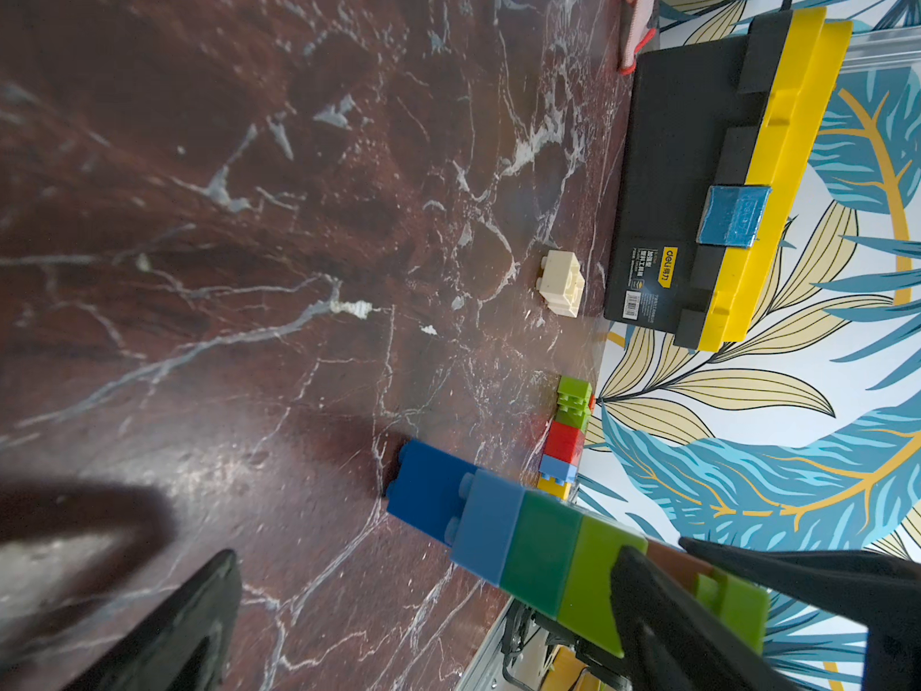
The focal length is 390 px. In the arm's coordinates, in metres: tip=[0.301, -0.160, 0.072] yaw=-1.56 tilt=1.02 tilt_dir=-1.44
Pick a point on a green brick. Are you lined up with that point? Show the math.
Green brick: at (548, 526)
Going straight down, the gripper lands at: (277, 480)
Error right in the picture ~ 0.044 m
Error up in the picture ~ -0.016 m
Picture right, in the arm's axes = (cos(yaw), sin(yaw)) = (cos(-1.56), sin(-1.56)) = (0.011, -1.000)
Picture up, in the arm's axes = (-sin(yaw), cos(yaw)) = (1.000, 0.011)
Move = error right * picture right + error up * picture up = 0.044 * (0.011, -1.000) + (-0.016) * (1.000, 0.011) = (-0.016, -0.044) m
Goal = tip + move = (0.301, -0.160) + (-0.016, -0.044) = (0.285, -0.204) m
Distance to move = sqrt((-0.016)**2 + (-0.044)**2) = 0.047 m
Lined up (within 0.02 m)? 0.047 >= 0.02, so no
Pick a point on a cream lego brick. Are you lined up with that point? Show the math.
Cream lego brick: at (559, 284)
Going straight down, the gripper lands at: (277, 480)
Error right in the picture ~ 0.237 m
Error up in the picture ~ 0.016 m
Picture right, in the arm's axes = (cos(yaw), sin(yaw)) = (cos(-1.56), sin(-1.56)) = (0.011, -1.000)
Picture up, in the arm's axes = (-sin(yaw), cos(yaw)) = (1.000, 0.011)
Move = error right * picture right + error up * picture up = 0.237 * (0.011, -1.000) + 0.016 * (1.000, 0.011) = (0.019, -0.237) m
Goal = tip + move = (0.301, -0.160) + (0.019, -0.237) = (0.320, -0.397) m
Distance to move = sqrt(0.019**2 + (-0.237)**2) = 0.238 m
Lined up (within 0.02 m)? 0.238 >= 0.02, so no
